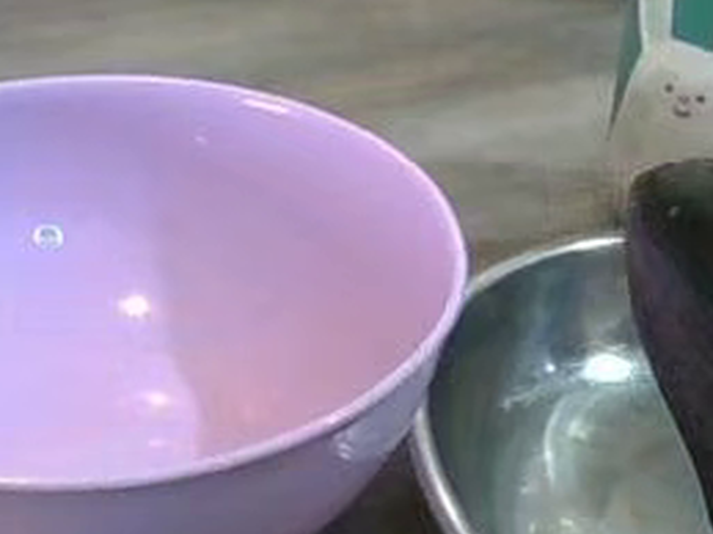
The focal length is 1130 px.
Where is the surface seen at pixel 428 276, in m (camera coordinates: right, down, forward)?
(0.012, 0.001, 0.207)

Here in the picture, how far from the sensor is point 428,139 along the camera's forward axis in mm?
392

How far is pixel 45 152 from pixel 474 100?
0.207 m

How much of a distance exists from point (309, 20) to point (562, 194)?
0.574 ft

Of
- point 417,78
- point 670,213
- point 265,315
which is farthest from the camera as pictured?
point 417,78

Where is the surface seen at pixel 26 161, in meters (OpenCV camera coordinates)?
(-0.079, -0.025, 0.256)

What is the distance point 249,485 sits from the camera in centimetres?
16.4

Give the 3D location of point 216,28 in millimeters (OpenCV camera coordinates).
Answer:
(-61, -103, 471)

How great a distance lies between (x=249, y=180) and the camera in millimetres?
254

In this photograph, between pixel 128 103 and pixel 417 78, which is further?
pixel 417 78

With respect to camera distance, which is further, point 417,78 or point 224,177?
point 417,78

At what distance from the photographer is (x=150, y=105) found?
10.28 inches

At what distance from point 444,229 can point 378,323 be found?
0.022 meters

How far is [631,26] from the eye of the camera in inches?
12.36

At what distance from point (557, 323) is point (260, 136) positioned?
0.262 ft

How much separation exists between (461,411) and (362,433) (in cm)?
6.4

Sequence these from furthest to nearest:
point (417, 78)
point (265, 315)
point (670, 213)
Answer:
point (417, 78) > point (265, 315) > point (670, 213)

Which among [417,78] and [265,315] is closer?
[265,315]

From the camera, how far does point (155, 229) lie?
261 mm

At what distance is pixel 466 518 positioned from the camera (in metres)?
0.197

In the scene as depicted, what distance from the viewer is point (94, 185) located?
26.1 centimetres

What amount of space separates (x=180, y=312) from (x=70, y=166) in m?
0.044

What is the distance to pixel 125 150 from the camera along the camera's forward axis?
0.856 feet
